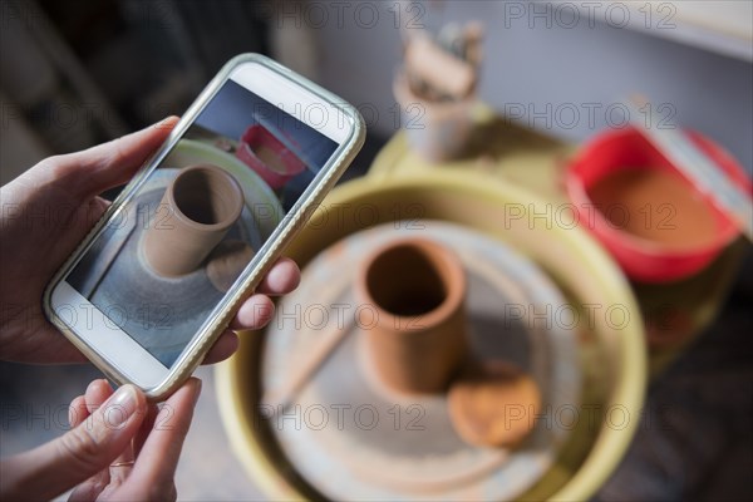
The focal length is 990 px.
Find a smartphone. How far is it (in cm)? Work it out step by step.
Position in the image: (202, 222)
Opposite edges: (92, 360), (315, 84)
Span in pixels = √((315 - 92)² + (360 - 84)²) = 355 px
Real span ≈ 13.2 cm
Depth = focal length × real span / span in pixels = 990 × 13.2 / 355 = 36.8 cm
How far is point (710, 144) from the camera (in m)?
0.475
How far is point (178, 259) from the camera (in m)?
0.364
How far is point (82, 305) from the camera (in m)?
0.369
